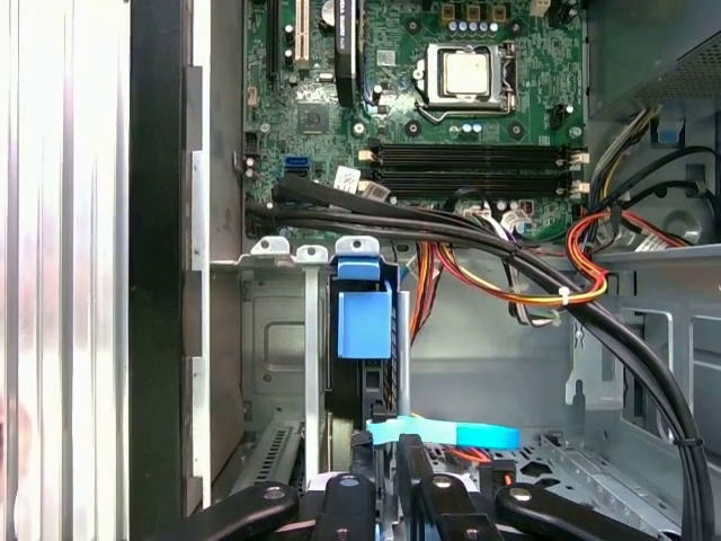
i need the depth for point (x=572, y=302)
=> approximately 23.6 cm
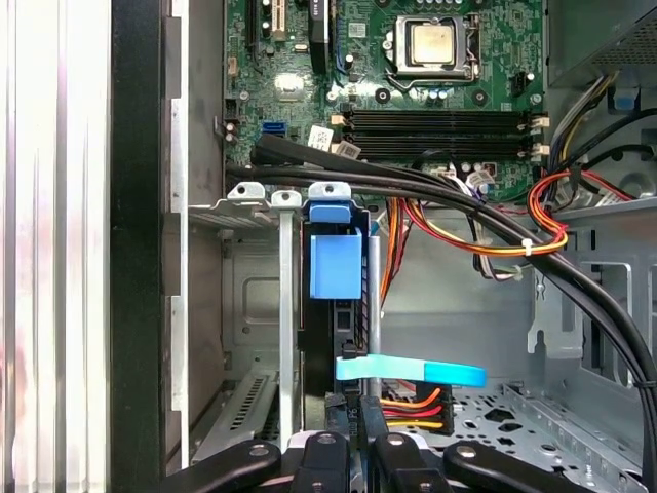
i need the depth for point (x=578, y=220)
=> approximately 27.1 cm
